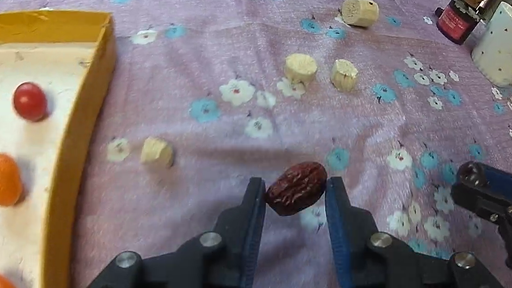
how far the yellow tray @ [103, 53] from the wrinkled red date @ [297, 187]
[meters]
Around 0.171 m.
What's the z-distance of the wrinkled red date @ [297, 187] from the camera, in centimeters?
Around 11.8 cm.
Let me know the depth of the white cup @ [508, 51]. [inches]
Around 12.0 in.
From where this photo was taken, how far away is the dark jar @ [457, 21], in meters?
Around 0.360 m.
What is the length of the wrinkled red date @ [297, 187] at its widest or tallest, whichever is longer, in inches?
Around 1.2 in.
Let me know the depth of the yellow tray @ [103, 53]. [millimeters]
Around 173 mm.
